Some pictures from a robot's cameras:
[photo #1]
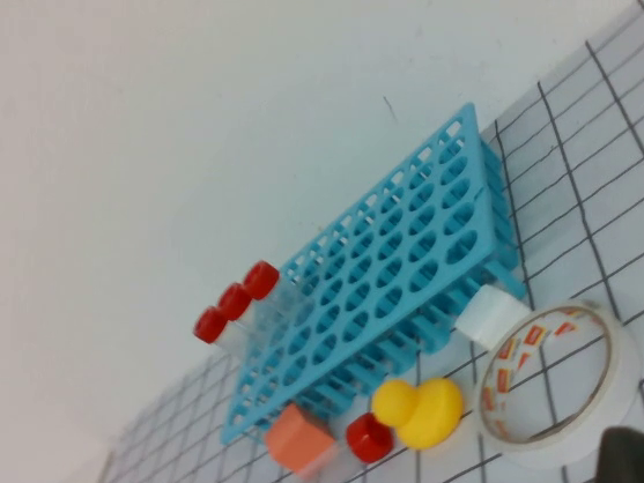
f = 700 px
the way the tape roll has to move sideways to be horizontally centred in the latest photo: left.
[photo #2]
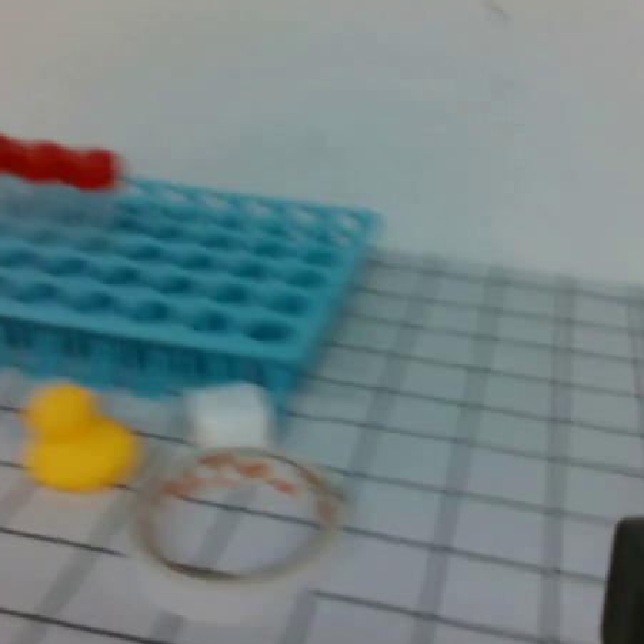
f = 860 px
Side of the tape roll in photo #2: left.
